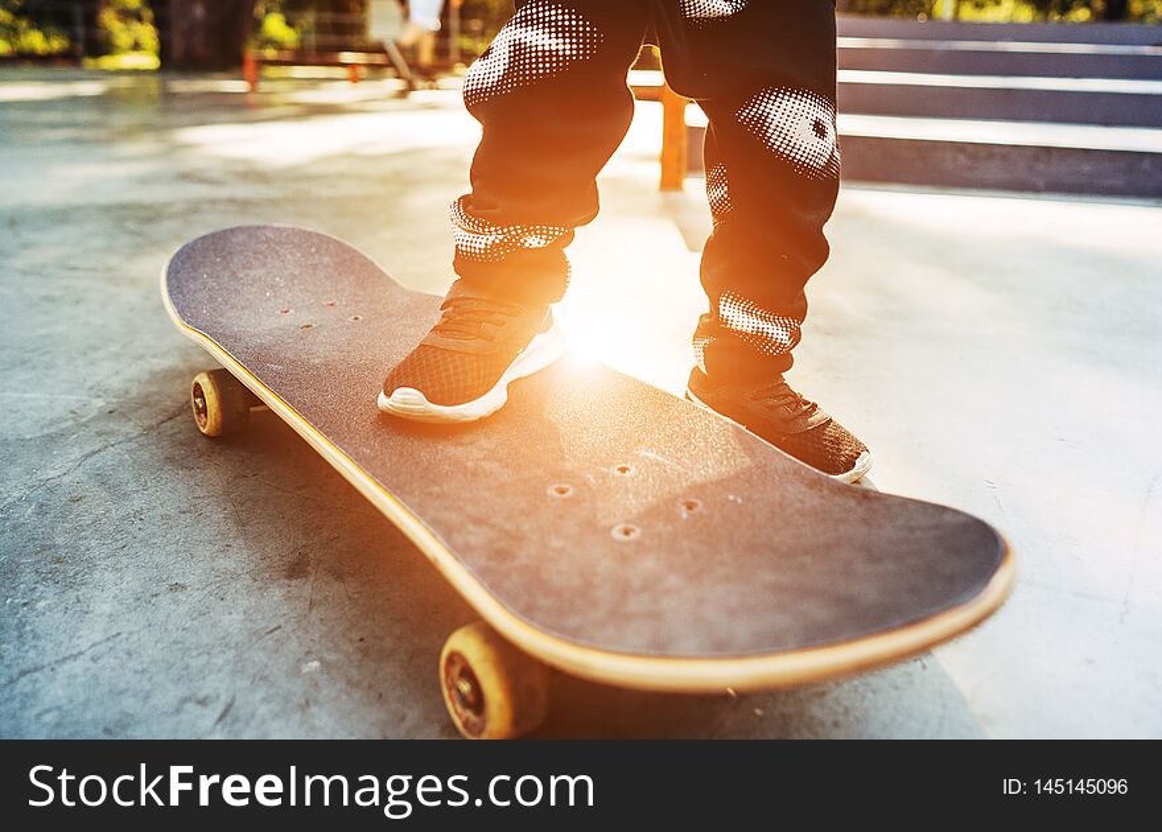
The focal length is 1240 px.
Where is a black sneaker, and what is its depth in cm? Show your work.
Location: (470, 359)
Endpoints: (380, 410), (551, 313)
Size in the image = √((551 − 380)² + (410 − 313)²) = 197 px
Actual size ≈ 12.5 cm
Depth = focal length × actual size / size in the image = 1240 × 12.5 / 197 = 78.7 cm
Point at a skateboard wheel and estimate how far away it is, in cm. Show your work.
Location: (491, 684)
Endpoints: (450, 635), (530, 730)
Size in the image = √((530 − 450)² + (730 − 635)²) = 124 px
Actual size ≈ 6.1 cm
Depth = focal length × actual size / size in the image = 1240 × 6.1 / 124 = 61.0 cm
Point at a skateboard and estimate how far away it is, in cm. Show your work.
Location: (577, 503)
Endpoints: (168, 312), (921, 649)
Size in the image = √((921 − 168)² + (649 − 312)²) = 825 px
Actual size ≈ 44.1 cm
Depth = focal length × actual size / size in the image = 1240 × 44.1 / 825 = 66.3 cm
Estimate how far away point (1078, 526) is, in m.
0.796
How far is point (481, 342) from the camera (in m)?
0.797
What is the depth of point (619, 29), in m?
0.772
